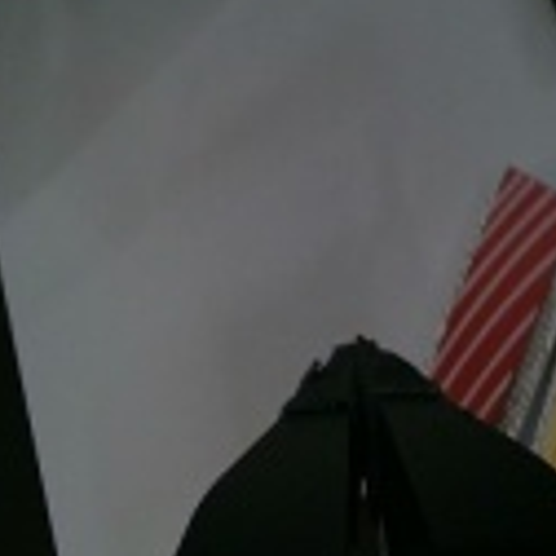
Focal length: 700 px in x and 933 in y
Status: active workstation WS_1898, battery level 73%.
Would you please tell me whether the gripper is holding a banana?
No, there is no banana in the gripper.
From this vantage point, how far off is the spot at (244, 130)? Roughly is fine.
322 mm.
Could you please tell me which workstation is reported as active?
The active workstation is WS_1898.
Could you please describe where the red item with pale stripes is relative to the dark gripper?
The red item with pale stripes is next to the gripper, on its right-hand side in the view.
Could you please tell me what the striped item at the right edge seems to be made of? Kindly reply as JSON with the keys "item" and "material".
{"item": "striped item at the right edge", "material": "fabric or paper, hard to tell in the dim light"}
